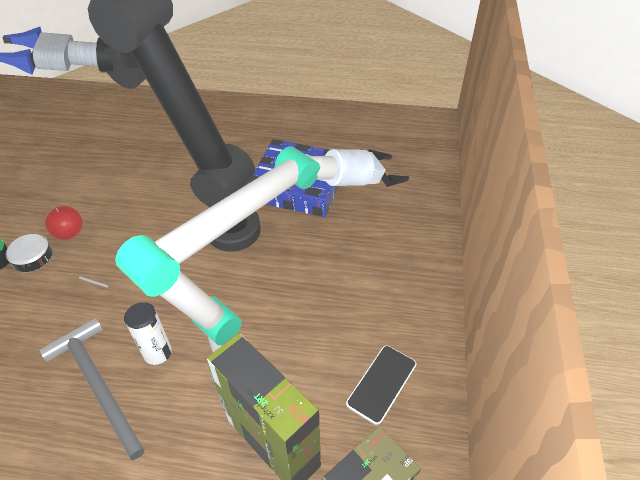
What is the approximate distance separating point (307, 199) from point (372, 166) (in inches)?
10.73

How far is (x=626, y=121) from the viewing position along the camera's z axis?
2.765 meters

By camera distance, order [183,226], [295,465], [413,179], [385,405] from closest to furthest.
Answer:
1. [183,226]
2. [295,465]
3. [385,405]
4. [413,179]

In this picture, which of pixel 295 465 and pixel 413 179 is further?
pixel 413 179

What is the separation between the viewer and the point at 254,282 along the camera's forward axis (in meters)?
1.132

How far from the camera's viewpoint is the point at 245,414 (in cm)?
79.0

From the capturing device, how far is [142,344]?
95.0cm

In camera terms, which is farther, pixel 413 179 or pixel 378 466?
pixel 413 179

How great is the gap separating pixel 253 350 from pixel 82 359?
1.312ft

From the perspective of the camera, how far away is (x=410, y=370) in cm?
98.8

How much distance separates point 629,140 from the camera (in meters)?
2.667

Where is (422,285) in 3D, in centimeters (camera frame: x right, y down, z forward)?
(21.0, 9.3, 112.1)

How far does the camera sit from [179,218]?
1253 millimetres

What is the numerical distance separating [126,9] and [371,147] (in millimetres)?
727

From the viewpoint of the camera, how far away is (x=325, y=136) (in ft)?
4.731

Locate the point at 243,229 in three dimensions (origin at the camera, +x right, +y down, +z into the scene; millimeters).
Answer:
(-165, -23, 1182)

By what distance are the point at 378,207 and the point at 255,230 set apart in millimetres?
294
